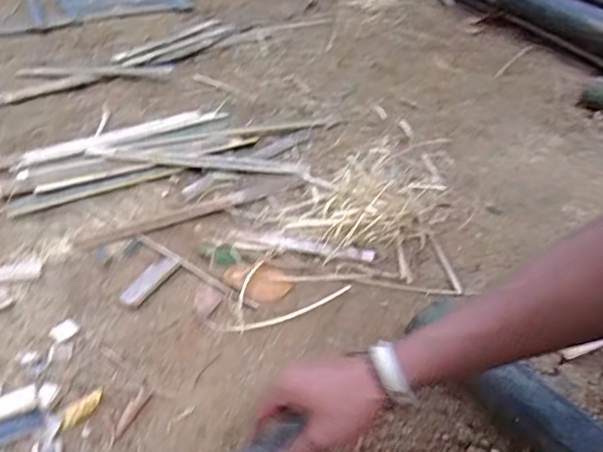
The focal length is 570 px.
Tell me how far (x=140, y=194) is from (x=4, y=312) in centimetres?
32.6

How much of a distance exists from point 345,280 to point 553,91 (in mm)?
867

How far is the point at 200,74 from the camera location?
137.6 centimetres

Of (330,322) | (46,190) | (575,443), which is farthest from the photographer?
(46,190)

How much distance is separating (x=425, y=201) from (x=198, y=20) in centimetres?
111.2

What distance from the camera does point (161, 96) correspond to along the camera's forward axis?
1300mm

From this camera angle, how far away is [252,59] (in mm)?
1507

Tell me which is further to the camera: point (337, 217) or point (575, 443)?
point (337, 217)

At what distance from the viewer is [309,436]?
0.44m

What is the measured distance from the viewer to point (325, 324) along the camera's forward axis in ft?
2.36

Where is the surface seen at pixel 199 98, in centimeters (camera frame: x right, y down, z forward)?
(-23.6, -28.8, 131.5)

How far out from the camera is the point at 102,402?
1.966 ft

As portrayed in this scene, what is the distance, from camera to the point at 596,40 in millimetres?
1435

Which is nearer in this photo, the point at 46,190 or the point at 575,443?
the point at 575,443

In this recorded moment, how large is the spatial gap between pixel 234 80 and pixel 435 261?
2.519 feet

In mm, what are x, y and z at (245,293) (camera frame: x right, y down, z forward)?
(-76, 91, 748)

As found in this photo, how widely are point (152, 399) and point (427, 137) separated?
2.564ft

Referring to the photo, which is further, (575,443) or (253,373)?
(253,373)

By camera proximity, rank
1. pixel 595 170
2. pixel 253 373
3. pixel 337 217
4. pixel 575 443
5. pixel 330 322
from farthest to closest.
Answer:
pixel 595 170
pixel 337 217
pixel 330 322
pixel 253 373
pixel 575 443

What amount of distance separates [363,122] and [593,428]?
798 mm

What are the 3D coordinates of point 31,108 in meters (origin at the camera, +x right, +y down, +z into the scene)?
(-0.600, -0.260, 1.244)

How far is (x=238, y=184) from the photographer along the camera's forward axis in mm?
983

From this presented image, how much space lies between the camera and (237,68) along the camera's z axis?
1447 mm
